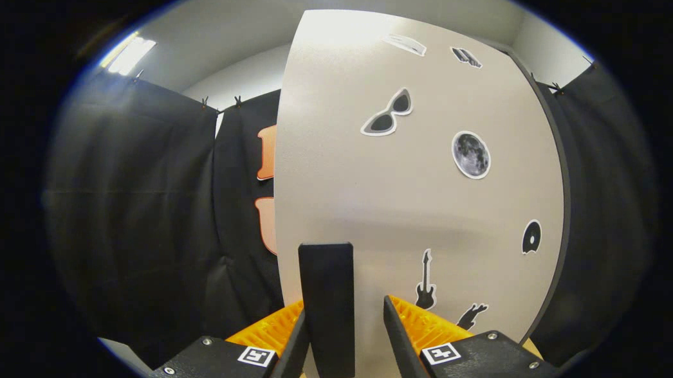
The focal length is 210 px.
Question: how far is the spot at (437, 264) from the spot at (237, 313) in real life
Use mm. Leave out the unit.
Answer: 1159

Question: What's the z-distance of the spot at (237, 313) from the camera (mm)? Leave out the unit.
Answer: 849

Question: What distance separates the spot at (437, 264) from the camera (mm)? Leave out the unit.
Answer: 153

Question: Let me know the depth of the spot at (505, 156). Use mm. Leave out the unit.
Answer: 163

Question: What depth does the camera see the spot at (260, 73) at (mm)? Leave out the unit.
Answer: 1256

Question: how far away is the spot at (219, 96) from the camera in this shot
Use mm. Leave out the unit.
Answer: 1334

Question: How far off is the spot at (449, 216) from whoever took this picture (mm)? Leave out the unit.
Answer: 158

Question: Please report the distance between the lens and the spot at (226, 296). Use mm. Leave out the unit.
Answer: 862

